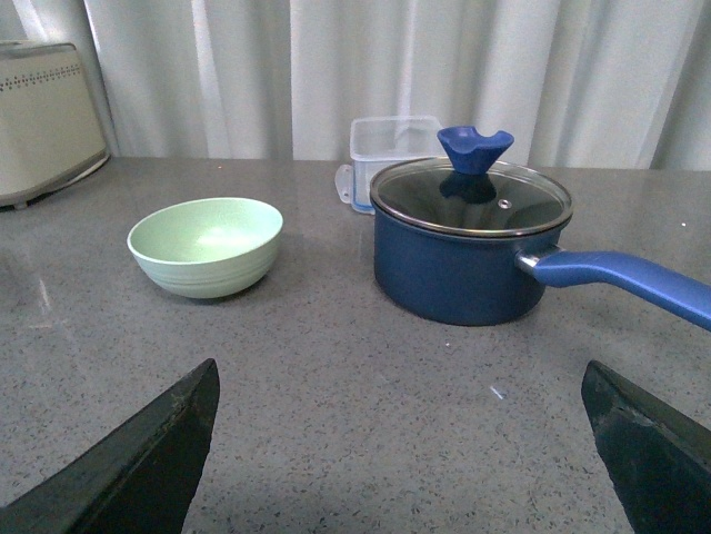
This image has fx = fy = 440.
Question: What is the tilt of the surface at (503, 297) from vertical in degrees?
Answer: 6°

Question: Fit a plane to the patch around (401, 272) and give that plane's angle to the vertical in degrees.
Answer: 3°

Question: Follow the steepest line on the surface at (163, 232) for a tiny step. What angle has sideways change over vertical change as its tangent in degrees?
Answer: 23°

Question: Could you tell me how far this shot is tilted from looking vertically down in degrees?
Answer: 60°

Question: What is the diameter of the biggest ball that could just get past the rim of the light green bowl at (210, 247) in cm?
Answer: 12.5 centimetres

